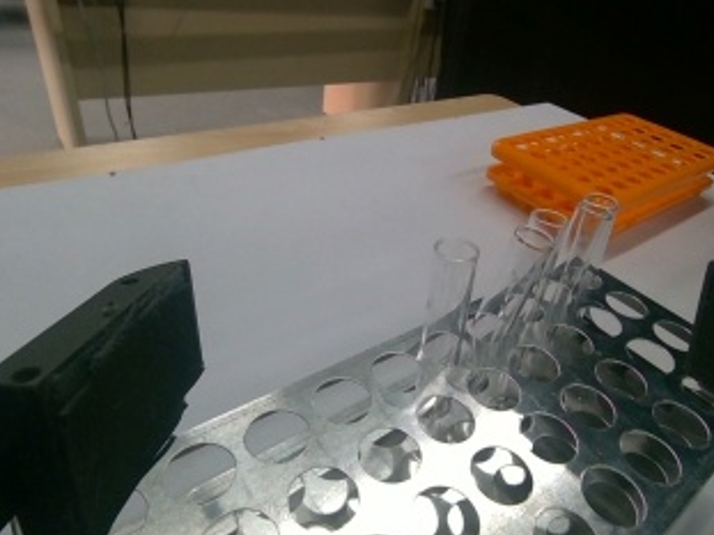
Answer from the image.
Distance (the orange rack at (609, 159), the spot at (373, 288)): 26.4 cm
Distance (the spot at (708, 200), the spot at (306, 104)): 225.6 cm
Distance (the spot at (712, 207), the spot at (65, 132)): 178.3 cm
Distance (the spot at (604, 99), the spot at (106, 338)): 145.4 cm
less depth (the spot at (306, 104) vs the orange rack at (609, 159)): the orange rack at (609, 159)
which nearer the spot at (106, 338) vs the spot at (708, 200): the spot at (106, 338)
